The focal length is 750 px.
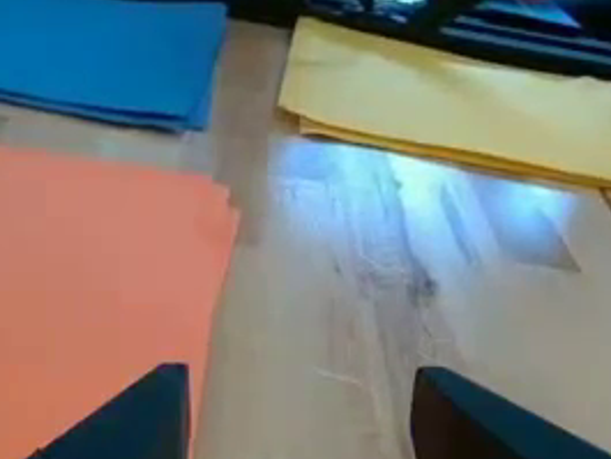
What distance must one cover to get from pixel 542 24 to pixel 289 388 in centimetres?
71.3

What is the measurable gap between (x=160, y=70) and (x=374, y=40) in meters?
0.248

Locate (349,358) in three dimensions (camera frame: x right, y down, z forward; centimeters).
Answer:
(1.7, 5.2, 29.8)

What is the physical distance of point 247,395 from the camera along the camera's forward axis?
27.0cm

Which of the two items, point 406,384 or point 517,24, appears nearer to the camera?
point 406,384

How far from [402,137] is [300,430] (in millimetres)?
290

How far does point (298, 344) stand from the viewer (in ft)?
0.979

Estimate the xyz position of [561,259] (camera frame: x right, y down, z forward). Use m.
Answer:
(0.136, 0.017, 0.413)

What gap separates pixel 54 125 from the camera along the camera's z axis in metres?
0.428

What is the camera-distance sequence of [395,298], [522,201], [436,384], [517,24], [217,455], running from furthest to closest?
[517,24] > [522,201] > [395,298] > [217,455] > [436,384]

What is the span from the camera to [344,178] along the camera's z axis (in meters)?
0.445

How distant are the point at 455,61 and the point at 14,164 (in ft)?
1.465

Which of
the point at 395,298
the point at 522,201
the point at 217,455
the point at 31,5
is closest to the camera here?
the point at 217,455

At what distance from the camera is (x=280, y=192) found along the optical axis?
411 millimetres

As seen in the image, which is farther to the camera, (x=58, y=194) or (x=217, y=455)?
(x=58, y=194)

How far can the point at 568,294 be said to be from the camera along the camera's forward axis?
0.376 m

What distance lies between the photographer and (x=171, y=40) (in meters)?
0.580

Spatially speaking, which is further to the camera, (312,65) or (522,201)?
(312,65)

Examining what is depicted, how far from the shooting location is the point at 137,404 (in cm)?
8.6

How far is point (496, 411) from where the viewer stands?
8.8 cm

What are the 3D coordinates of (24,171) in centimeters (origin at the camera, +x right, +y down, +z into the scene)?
(-13.9, -2.9, 35.9)

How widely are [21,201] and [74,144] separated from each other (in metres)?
0.081

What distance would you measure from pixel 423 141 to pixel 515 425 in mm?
442
